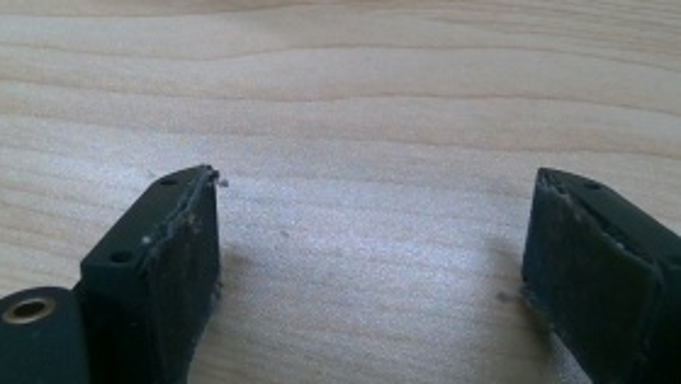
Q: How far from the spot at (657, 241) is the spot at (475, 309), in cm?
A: That's roughly 4.4 cm.
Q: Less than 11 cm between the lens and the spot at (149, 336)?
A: Yes
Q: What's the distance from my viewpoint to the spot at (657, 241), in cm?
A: 6.7 cm, roughly.
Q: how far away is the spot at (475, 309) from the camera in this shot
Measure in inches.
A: It's about 4.1 in away.
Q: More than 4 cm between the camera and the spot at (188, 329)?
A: Yes
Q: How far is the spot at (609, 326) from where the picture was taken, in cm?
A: Its depth is about 7.1 cm.
